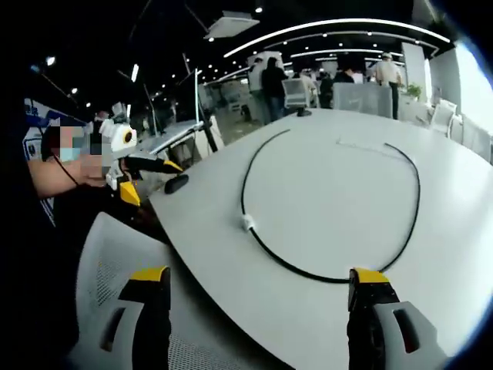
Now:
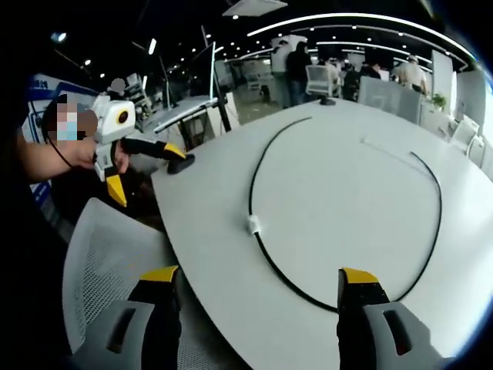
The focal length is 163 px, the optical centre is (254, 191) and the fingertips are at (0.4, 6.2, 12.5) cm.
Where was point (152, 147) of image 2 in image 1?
[153, 163]
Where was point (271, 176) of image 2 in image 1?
[259, 181]
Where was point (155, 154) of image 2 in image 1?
[156, 169]
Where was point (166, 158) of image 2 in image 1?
[166, 172]
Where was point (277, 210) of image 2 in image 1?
[267, 207]
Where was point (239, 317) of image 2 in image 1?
[246, 305]
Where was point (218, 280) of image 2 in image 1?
[223, 273]
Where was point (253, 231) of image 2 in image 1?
[248, 227]
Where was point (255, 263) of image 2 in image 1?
[253, 253]
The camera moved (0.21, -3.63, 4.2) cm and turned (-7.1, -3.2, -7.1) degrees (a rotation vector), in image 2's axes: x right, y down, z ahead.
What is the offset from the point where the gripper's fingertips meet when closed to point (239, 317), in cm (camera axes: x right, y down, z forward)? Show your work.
Match in image 1: (246, 305)
Lens distortion: too large to triangulate
Depth ≈ 16.4 cm
Right of the camera ≈ -2.0 cm
Down from the camera ≈ 16.3 cm
From the fingertips = (right, down, depth) − fingertips = (-2.0, 16.3, 16.4) − (0.4, 6.2, 12.5) = (-2.4, 10.1, 3.9) cm
Between the fingers? no
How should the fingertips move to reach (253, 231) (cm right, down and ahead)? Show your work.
Match in image 1: (248, 227)
Lens distortion: small
Corrected for the turn = (248, 227) rotated by (7.1, 3.2, 7.1) degrees = (254, 206)
Shift in y = 206 − 231 = -25 px
Pixels from centre = 206 − 191 = 15 px
Depth = (focal length × move down − pixels from centre × move ahead) / shift = (163 × (-3.63) − 15 × 4.2) / (-25) = (-591.69 − 63) / (-25) = -654.69 / (-25) = 26.2 cm
Right of the camera = (x − centre x) × depth / focal length = (253 − 254) × 26.2 / 163 = -0.2 cm
Down from the camera = (y − centre y) × depth / focal length = (231 − 191) × 26.2 / 163 = 6.4 cm
From the fingertips = (right, down, depth) − fingertips = (-0.2, 6.4, 26.2) − (0.4, 6.2, 12.5) = (-0.6, 0.2, 13.7) cm
Between the fingers? no
